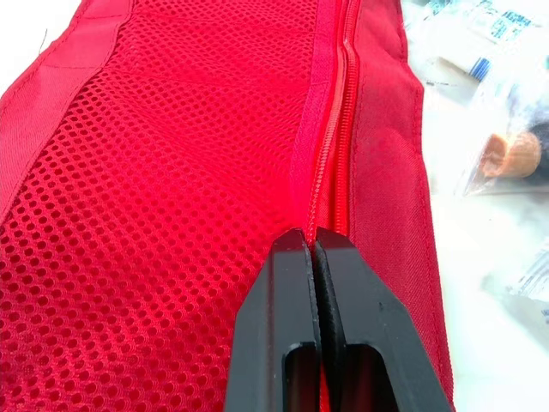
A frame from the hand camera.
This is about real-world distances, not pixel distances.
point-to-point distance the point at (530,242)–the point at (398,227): 69 mm.
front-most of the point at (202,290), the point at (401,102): The point at (202,290).
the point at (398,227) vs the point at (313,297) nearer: The point at (313,297).
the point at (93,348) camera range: 94 mm.
